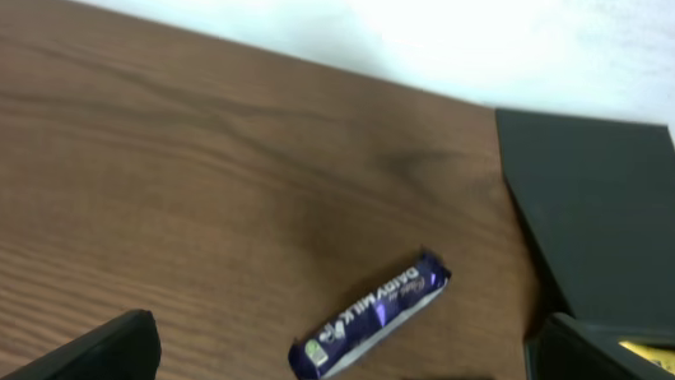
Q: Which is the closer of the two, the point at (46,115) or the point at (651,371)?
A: the point at (651,371)
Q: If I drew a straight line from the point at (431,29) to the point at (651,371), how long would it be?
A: 40cm
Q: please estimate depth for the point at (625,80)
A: 41cm
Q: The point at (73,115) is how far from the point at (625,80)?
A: 55cm
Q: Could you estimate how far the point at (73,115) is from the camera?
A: 41cm
